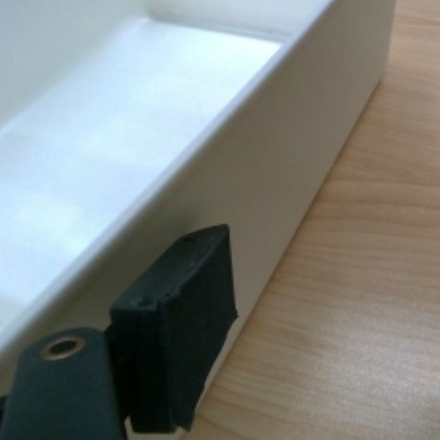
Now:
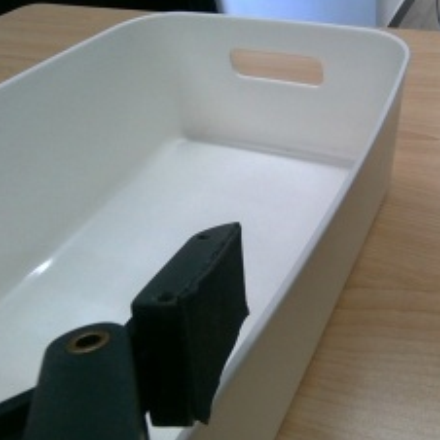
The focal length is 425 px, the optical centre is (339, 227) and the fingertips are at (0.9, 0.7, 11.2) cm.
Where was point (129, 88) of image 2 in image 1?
out of view
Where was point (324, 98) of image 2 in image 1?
out of view
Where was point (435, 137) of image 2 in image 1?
out of view
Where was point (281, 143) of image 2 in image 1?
[259, 23]
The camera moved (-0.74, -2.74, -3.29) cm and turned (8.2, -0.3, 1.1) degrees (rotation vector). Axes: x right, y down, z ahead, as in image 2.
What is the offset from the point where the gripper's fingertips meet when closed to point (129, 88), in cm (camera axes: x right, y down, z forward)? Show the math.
Same point in image 1: out of view, so can't triangulate
Estimated depth ≈ 29.7 cm
Right of the camera ≈ -14.9 cm
Down from the camera ≈ -9.8 cm
From the fingertips = (right, down, depth) - fingertips = (-14.9, -9.8, 29.7) - (0.9, 0.7, 11.2) = (-15.8, -10.5, 18.5) cm
Between the fingers? no
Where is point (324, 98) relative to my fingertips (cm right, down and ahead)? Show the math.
Same point in image 1: out of view, so can't triangulate
Estimated depth ≈ 29.3 cm
Right of the camera = (x - centre x) × depth / focal length = (324 - 339) × 29.3 / 425 = -1.0 cm
Down from the camera = (y - centre y) × depth / focal length = (98 - 227) × 29.3 / 425 = -8.9 cm
From the fingertips = (right, down, depth) - fingertips = (-1.0, -8.9, 29.3) - (0.9, 0.7, 11.2) = (-1.9, -9.6, 18.1) cm
Between the fingers? no
